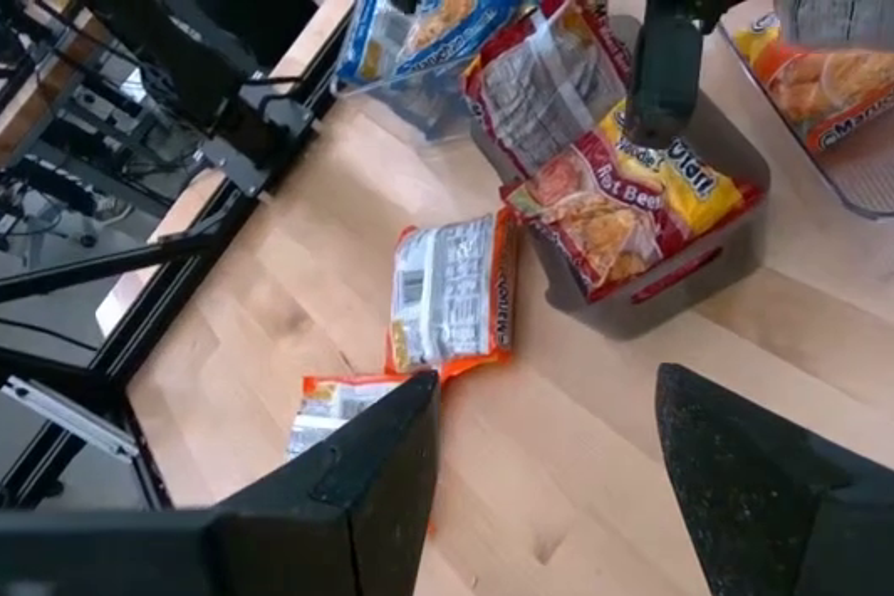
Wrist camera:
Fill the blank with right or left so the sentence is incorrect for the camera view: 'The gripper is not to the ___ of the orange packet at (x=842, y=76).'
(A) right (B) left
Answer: B
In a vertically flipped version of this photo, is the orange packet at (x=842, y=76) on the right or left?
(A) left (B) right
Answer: B
